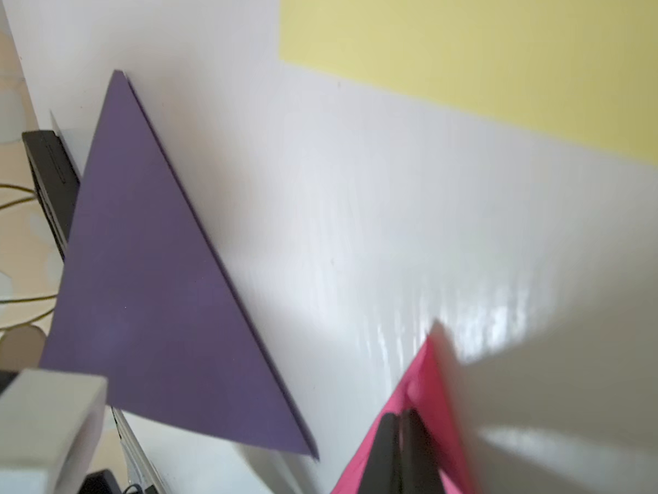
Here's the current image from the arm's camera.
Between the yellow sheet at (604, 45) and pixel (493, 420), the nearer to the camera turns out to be the yellow sheet at (604, 45).
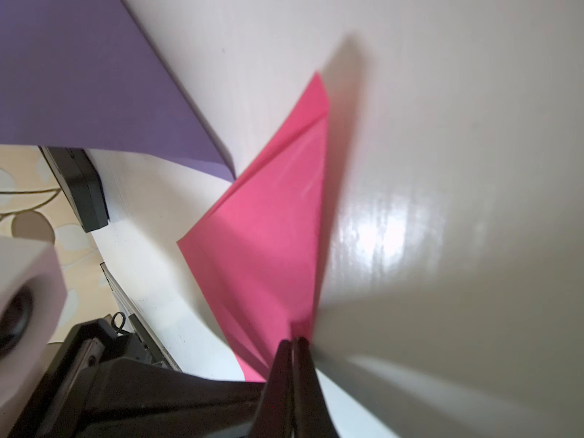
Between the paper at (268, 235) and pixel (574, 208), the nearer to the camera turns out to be pixel (574, 208).
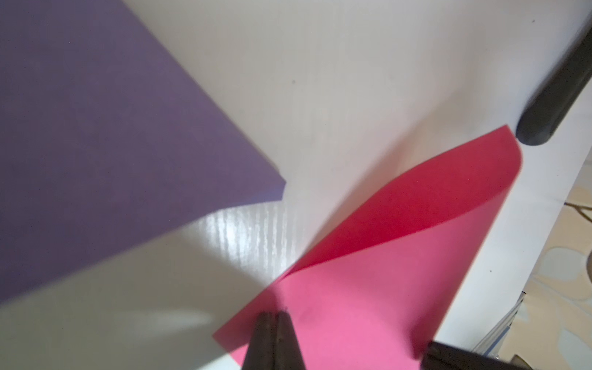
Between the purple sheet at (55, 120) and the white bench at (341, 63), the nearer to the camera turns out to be the purple sheet.
